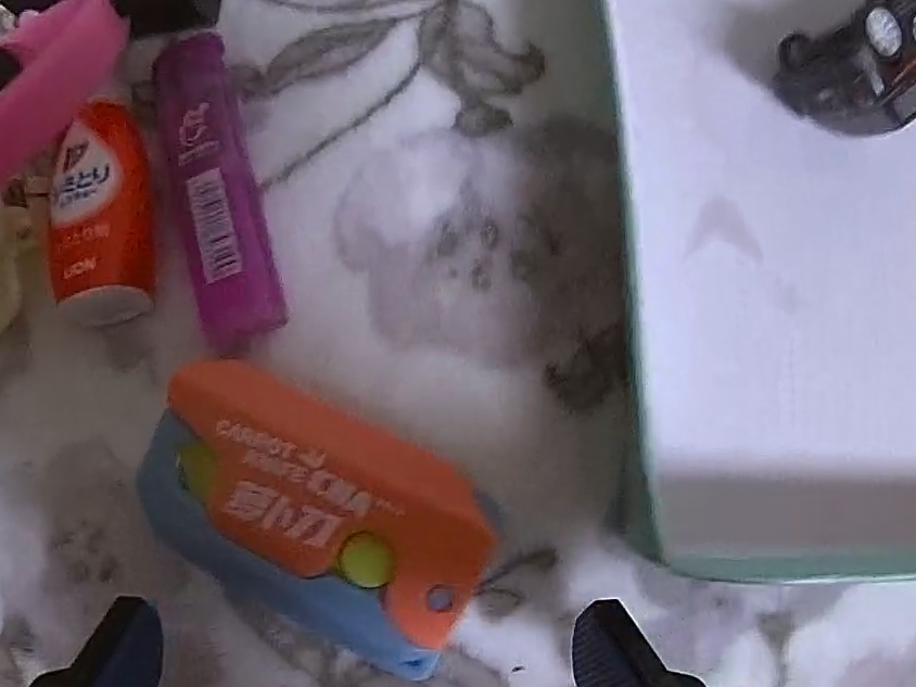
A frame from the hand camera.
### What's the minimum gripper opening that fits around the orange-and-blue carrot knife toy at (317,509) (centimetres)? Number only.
4.0

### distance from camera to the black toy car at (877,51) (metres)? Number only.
0.088

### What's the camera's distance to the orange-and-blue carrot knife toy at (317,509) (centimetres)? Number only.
11.9

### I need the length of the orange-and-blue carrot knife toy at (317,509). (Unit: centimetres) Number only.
6.8

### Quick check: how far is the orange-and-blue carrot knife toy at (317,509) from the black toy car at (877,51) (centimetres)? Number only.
14.7

